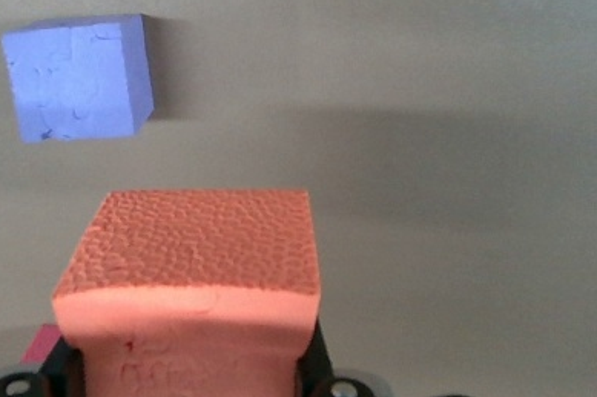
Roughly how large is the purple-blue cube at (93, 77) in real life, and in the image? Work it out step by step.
Actual size ≈ 7.4 cm
Endpoints: (12, 88), (148, 70)
Size in pixels = √((148 - 12)² + (88 - 70)²) = 137 px
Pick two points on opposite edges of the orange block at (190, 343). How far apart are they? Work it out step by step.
Actual size ≈ 5.4 cm
Endpoints: (69, 343), (307, 343)
Size in pixels = 307 - 69 = 238 px
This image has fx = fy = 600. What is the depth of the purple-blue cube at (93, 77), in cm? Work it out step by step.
Depth = focal length × actual size / size in pixels = 600 × 7.4 / 137 = 32.4 cm
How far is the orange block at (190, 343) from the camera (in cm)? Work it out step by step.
Depth = focal length × actual size / size in pixels = 600 × 5.4 / 238 = 13.6 cm
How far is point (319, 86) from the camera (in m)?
0.36
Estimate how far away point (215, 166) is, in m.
0.38
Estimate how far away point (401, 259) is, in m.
0.39
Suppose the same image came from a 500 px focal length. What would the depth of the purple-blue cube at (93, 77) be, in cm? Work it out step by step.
Depth = focal length × actual size / size in pixels = 500 × 7.4 / 137 = 27.0 cm
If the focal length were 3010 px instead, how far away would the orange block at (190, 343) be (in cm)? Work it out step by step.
Depth = focal length × actual size / size in pixels = 3010 × 5.4 / 238 = 68.3 cm
